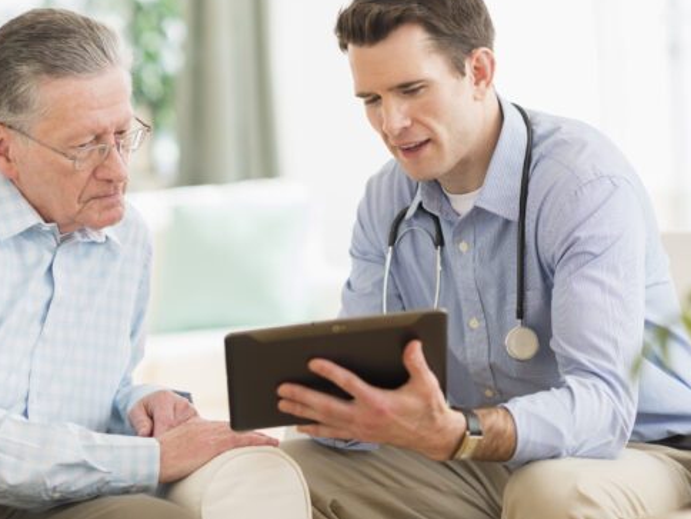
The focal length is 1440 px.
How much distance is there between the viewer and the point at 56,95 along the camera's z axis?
87.3 inches

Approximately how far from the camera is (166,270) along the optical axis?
15.5 ft

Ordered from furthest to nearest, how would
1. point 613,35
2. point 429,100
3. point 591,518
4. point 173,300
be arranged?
1. point 613,35
2. point 173,300
3. point 429,100
4. point 591,518

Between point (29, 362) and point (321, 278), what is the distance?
2.89 metres

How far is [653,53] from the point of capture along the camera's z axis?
564cm

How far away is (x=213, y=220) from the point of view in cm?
477

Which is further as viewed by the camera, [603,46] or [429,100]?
[603,46]

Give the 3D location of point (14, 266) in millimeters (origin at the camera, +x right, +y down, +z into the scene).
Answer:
(-504, 11, 2195)

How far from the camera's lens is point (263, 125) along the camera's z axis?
245 inches

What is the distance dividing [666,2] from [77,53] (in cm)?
379

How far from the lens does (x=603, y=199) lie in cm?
230

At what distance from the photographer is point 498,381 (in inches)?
94.7

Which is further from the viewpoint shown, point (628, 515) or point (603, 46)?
point (603, 46)

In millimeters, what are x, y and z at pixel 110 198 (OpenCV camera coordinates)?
(-364, -95, 2233)

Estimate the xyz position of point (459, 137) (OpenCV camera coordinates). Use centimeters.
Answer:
(19, -20, 244)

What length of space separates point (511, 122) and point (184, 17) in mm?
3791

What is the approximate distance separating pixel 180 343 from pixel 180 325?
311 mm

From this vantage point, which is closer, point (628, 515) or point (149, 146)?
point (628, 515)

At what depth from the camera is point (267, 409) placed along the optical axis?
6.68ft

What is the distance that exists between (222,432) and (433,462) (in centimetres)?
42

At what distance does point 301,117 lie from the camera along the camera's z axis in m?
6.35

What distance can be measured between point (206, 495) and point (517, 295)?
2.10 ft

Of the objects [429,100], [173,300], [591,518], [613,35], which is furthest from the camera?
[613,35]
